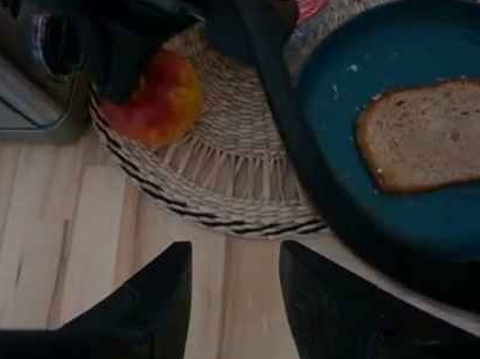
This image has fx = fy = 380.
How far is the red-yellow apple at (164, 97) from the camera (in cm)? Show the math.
Real size ~ 7.1 cm
Edges: (118, 133), (195, 74)
Size in pixels = sqrt((195 - 118)**2 + (133 - 74)**2) = 97 px
Distance = focal length * real size / size in pixels = 380 * 7.1 / 97 = 27.8 cm
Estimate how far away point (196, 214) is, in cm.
31.8
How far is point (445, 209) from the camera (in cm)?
27.7
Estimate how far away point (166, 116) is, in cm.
27.0
